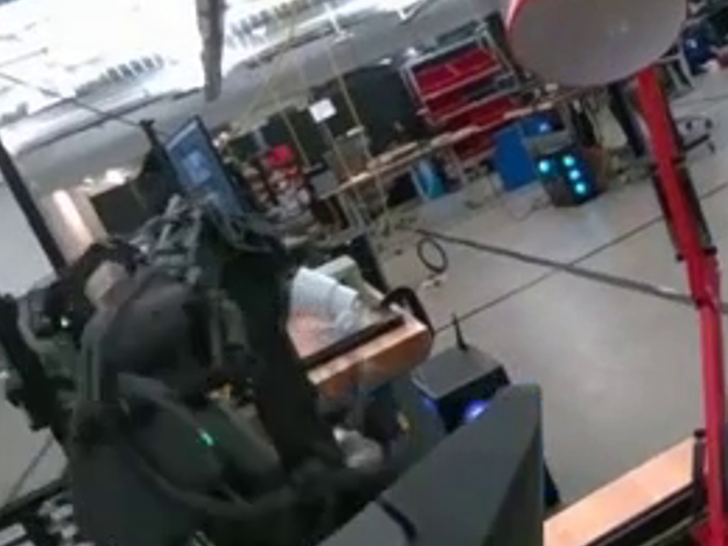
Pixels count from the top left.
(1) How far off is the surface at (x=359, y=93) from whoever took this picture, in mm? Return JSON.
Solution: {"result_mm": 5605}
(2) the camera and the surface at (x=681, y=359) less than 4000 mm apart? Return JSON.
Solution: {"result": true}
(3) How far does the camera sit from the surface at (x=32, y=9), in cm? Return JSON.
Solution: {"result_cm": 500.4}
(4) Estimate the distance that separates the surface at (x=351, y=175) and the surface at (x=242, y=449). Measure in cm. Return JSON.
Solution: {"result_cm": 518.0}
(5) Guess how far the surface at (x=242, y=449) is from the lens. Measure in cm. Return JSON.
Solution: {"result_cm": 47.3}
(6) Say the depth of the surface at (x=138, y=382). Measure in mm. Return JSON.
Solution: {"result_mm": 450}
